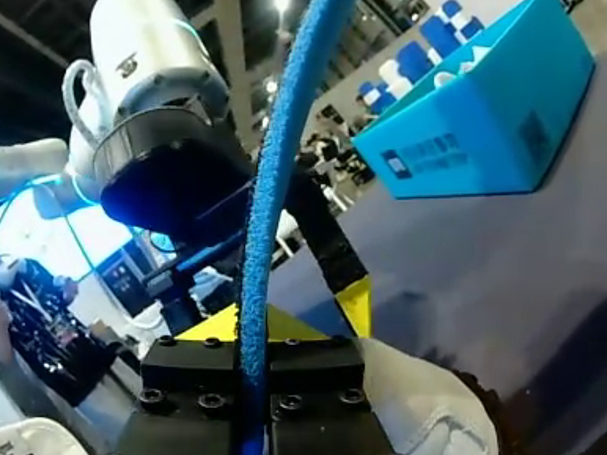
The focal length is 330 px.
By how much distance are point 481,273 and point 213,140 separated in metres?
0.25

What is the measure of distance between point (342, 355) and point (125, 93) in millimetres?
207

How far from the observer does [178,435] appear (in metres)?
0.06

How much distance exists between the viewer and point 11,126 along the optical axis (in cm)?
382.8

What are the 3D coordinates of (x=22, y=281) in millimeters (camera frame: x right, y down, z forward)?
(-1210, 290, 1061)

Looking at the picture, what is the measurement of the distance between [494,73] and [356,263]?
0.826ft

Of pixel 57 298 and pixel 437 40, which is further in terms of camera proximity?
pixel 437 40

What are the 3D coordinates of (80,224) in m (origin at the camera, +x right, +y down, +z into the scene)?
(-1.239, 0.017, 1.561)

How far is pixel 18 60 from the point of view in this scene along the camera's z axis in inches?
118.92

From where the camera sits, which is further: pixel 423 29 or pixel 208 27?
pixel 208 27

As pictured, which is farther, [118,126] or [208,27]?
[208,27]

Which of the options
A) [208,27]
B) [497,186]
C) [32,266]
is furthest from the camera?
[208,27]

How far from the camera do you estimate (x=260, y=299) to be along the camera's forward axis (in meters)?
0.08

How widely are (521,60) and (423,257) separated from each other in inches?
9.93

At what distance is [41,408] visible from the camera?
1694mm

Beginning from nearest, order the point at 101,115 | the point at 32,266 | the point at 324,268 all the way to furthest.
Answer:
1. the point at 324,268
2. the point at 101,115
3. the point at 32,266

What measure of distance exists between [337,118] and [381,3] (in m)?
2.58

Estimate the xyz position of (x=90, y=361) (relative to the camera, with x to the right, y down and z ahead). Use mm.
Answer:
(-879, 616, 1130)

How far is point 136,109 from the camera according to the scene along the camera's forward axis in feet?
0.65

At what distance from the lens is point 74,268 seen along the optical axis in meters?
1.51

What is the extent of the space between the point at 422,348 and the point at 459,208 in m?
0.22

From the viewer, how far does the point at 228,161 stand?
17.0 cm

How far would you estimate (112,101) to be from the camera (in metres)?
0.20
